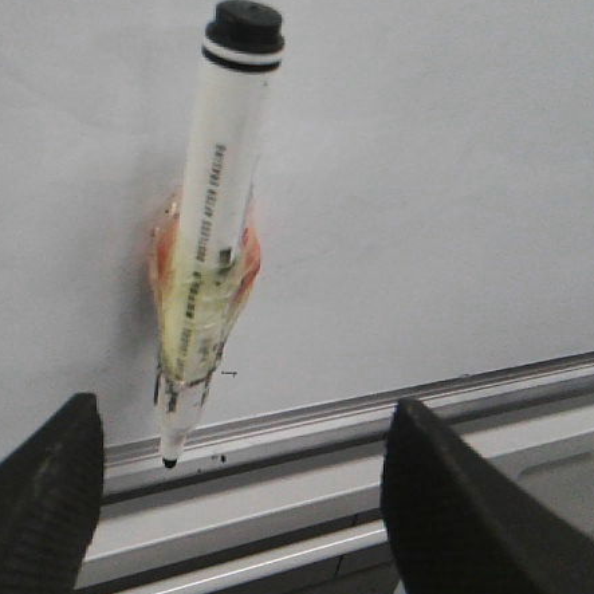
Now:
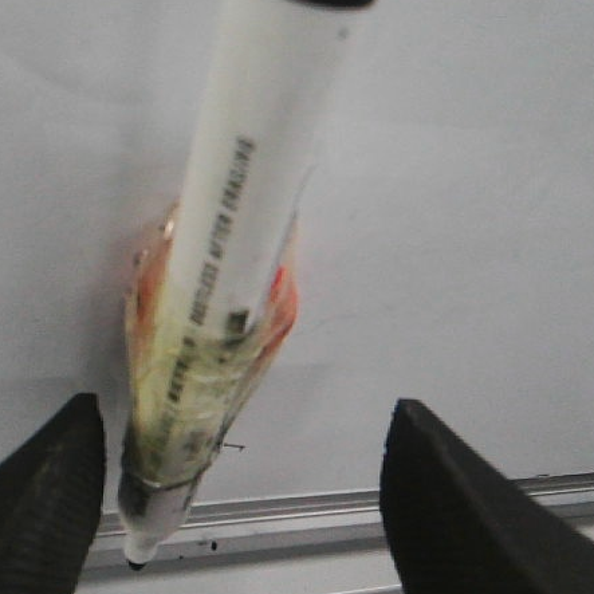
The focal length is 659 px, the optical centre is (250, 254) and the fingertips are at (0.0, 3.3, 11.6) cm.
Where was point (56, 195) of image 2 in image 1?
[97, 197]
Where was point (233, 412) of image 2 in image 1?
[227, 329]
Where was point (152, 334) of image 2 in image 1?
[171, 276]
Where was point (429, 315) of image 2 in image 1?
[354, 254]
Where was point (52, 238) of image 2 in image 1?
[96, 226]
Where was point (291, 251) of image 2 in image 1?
[252, 215]
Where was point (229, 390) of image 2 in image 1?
[224, 306]
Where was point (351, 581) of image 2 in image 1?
[328, 485]
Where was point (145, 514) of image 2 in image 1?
[176, 410]
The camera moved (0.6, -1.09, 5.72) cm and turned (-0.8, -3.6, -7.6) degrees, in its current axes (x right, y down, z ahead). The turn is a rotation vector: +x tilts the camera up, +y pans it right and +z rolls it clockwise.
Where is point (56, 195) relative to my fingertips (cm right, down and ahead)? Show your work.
In image 1: (97, 197)
Lens distortion: small
Without the rotation = (97, 197) rotated by (0.8, 3.6, 7.6) degrees = (149, 172)
Parallax in x = 149 − 56 = 93 px
Pixels from centre = 149 − 250 = -101 px
Depth = (focal length × move right − pixels from centre × move ahead) ÷ parallax = (659 × 0.6 − (-101) × 5.72) ÷ 93 = (395.4 − (-577.72)) ÷ 93 = 973.12 ÷ 93 = 10.5 cm
Right of the camera = (x − centre x) × depth ÷ focal length = (56 − 250) × 10.5 ÷ 659 = -3.1 cm
Down from the camera = (y − centre y) × depth ÷ focal length = (195 − 254) × 10.5 ÷ 659 = -0.9 cm
From the fingertips = (right, down, depth) − fingertips = (-3.1, -0.9, 10.5) − (0.0, 3.3, 11.6) = (-3.1, -4.2, -1.1) cm
Is that point where the fingertips would close? no
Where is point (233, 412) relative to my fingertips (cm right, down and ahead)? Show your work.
In image 1: (227, 329)
Lens distortion: small
Without the rotation = (227, 329) rotated by (0.8, 3.6, 7.6) degrees = (259, 319)
Parallax in y = 319 − 412 = -93 px
Pixels from centre = 319 − 254 = 65 px
Depth = (focal length × move down − pixels from centre × move ahead) ÷ parallax = (659 × (-1.09) − 65 × 5.72) ÷ (-93) = (-718.31 − 371.8) ÷ (-93) = -1090.11 ÷ (-93) = 11.7 cm
Right of the camera = (x − centre x) × depth ÷ focal length = (233 − 250) × 11.7 ÷ 659 = -0.3 cm
Down from the camera = (y − centre y) × depth ÷ focal length = (412 − 254) × 11.7 ÷ 659 = 2.8 cm
From the fingertips = (right, down, depth) − fingertips = (-0.3, 2.8, 11.7) − (0.0, 3.3, 11.6) = (-0.3, -0.5, 0.1) cm
Is that point where the fingertips would close? yes
